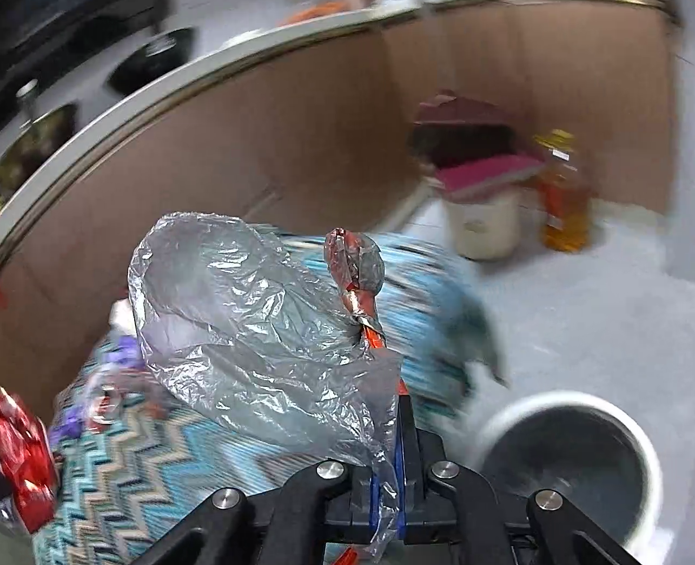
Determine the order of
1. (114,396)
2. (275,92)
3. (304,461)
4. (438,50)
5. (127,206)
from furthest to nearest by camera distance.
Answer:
(438,50), (275,92), (127,206), (114,396), (304,461)

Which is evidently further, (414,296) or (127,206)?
(127,206)

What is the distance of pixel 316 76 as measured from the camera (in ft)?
2.611

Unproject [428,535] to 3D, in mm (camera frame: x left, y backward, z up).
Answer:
(-18, -62, -61)

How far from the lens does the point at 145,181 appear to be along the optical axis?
1.865 feet

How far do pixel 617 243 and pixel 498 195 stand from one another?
17.34 inches

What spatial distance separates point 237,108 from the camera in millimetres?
673

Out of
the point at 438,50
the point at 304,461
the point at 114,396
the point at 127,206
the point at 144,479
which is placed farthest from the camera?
the point at 438,50

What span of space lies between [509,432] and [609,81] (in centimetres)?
90.6

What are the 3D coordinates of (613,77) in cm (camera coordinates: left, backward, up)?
(-66.1, -53.8, 57.6)

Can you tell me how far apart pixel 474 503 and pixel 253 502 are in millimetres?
55

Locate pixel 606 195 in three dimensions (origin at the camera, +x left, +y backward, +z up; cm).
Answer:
(-79.7, -79.2, 30.5)

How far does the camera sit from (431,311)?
257 mm

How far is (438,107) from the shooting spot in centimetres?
72.5

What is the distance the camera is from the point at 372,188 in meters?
1.057

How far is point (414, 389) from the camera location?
0.226m

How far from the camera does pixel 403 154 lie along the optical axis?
113.2 cm

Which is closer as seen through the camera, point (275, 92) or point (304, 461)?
point (304, 461)

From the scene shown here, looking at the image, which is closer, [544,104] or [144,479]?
[144,479]

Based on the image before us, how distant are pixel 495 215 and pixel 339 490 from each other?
0.871 m

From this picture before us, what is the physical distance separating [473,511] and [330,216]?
0.937 m

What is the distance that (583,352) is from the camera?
0.599 m

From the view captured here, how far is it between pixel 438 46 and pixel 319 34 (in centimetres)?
36.1
